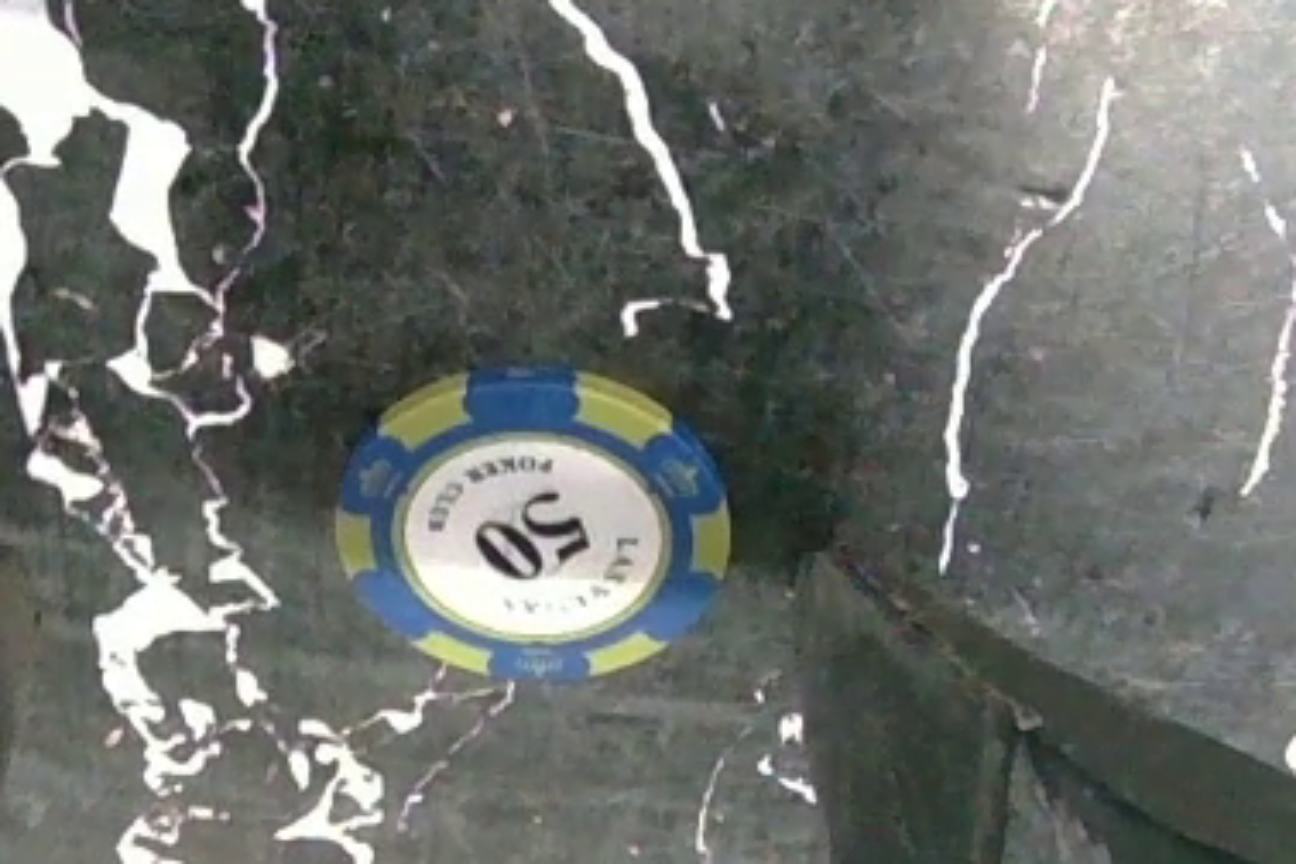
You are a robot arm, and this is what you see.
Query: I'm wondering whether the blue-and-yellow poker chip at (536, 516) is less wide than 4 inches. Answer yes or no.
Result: Yes.
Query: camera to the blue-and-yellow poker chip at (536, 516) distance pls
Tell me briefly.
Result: The distance between the lens and the blue-and-yellow poker chip at (536, 516) is 5.9 inches.
